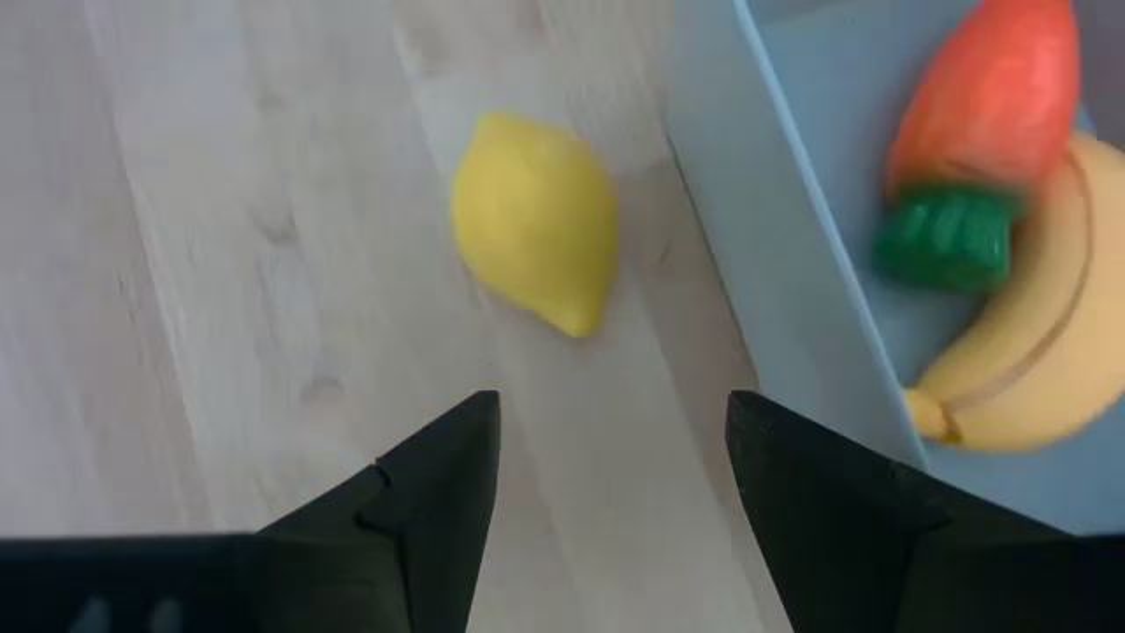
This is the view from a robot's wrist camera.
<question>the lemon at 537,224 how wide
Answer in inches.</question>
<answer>1.8 inches</answer>
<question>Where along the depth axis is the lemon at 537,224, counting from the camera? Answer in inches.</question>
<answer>5.4 inches</answer>
